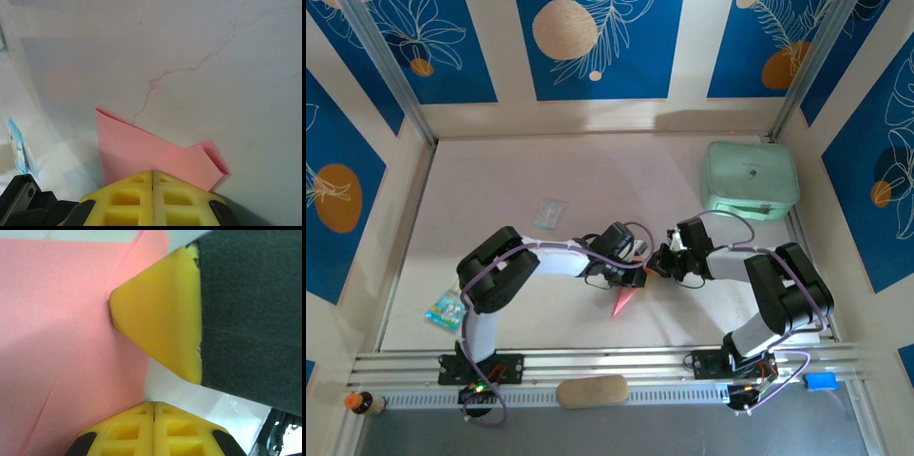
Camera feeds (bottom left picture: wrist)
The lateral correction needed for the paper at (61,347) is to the left.
